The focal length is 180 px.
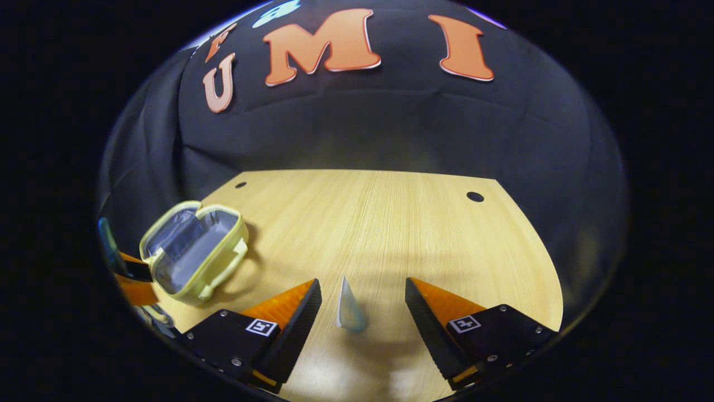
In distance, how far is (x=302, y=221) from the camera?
0.399 metres

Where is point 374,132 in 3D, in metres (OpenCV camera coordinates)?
(0.049, -0.248, 0.493)

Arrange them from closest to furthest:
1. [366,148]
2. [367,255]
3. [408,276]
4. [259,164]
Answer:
1. [408,276]
2. [367,255]
3. [366,148]
4. [259,164]

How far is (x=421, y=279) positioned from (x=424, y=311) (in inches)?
6.98

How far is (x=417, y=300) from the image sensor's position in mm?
111

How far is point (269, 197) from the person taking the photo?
51.1cm

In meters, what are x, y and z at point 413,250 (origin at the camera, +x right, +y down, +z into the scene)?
(0.100, 0.092, 0.301)

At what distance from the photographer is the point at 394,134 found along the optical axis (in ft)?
1.592

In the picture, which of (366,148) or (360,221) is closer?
(360,221)

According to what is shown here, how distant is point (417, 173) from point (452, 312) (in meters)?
0.531

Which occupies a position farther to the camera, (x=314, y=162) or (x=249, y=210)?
(x=314, y=162)

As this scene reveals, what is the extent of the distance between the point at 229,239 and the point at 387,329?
0.316m

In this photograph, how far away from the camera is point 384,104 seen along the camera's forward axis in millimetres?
418

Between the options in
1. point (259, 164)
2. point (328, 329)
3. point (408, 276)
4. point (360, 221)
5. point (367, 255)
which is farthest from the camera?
point (259, 164)

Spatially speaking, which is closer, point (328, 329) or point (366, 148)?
point (328, 329)

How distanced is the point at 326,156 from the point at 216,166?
611 mm

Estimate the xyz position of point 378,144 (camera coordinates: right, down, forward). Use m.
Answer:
(0.065, -0.213, 0.522)

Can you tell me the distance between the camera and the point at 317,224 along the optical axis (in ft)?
1.275

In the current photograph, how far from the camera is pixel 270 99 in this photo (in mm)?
435

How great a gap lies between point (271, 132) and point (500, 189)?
80.5 cm

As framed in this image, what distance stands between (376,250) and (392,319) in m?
0.144

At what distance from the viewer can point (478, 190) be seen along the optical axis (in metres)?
0.448

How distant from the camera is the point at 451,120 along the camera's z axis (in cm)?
40.7
